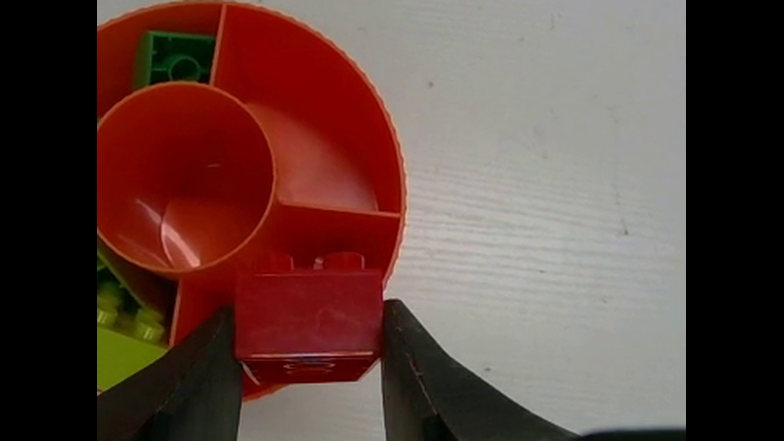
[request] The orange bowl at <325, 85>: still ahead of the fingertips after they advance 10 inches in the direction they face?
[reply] No.
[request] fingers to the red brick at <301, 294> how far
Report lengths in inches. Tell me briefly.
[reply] About 0.6 inches.
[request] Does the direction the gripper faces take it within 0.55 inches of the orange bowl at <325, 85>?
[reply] No.
